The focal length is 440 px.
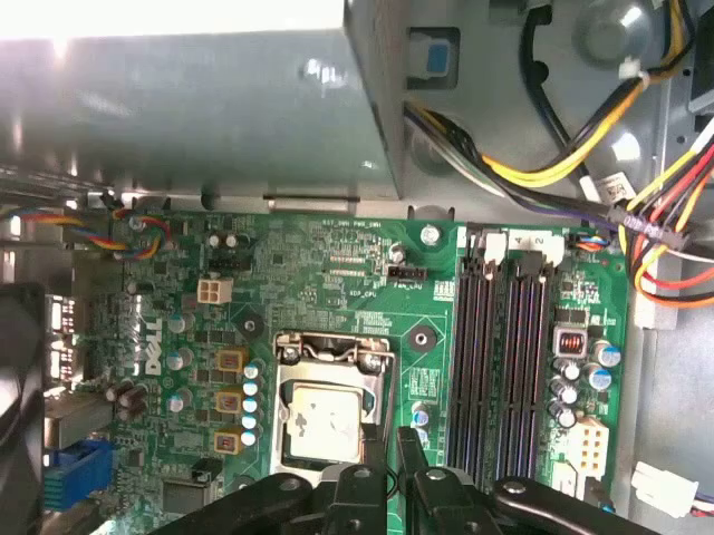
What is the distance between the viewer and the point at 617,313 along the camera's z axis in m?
0.170

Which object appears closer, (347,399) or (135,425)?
(347,399)

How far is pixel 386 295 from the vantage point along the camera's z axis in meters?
0.182

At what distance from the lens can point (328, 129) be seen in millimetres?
83

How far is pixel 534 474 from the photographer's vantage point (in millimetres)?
172

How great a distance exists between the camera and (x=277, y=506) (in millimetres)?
95

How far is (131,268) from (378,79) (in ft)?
0.547

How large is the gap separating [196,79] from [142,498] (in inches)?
8.12

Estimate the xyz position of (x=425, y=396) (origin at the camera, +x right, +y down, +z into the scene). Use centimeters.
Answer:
(2.8, 5.1, 18.2)

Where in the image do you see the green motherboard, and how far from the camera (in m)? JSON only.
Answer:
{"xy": [335, 268], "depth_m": 0.184}

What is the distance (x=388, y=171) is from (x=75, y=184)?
138mm

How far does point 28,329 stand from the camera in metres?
0.144

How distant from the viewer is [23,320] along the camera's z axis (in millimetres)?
141

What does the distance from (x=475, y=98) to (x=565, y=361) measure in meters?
0.111

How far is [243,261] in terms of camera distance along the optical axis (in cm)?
18.8

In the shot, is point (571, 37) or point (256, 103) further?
point (571, 37)

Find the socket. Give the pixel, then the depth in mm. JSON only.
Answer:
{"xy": [335, 348], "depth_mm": 184}

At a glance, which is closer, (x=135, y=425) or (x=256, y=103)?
(x=256, y=103)

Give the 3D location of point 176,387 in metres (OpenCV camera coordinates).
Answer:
(-0.081, 0.051, 0.196)
